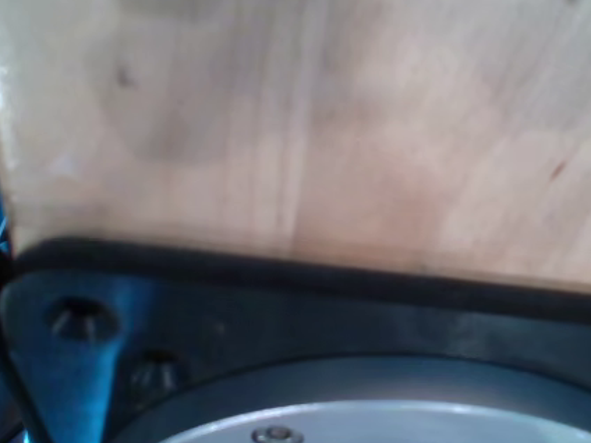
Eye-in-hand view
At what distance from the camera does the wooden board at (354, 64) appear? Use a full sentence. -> The wooden board at (354, 64) lies at roughly 10.7 cm from the camera.
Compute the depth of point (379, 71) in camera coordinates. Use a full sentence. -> The scene depth at point (379, 71) is 10.8 cm.
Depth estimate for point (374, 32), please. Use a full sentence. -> In camera coordinates, point (374, 32) has a depth of 10.4 cm.
